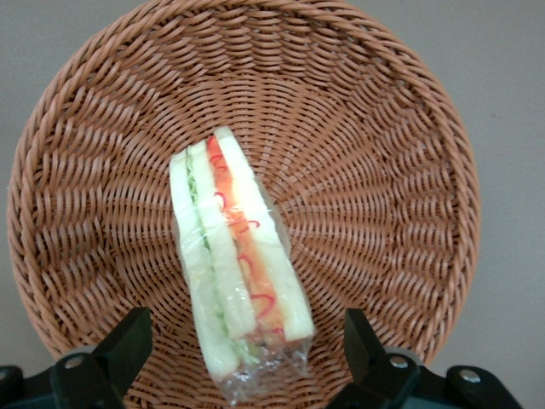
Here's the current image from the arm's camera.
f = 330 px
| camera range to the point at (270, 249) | 0.160m. |
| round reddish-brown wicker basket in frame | Yep. |
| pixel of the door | Not in the image. |
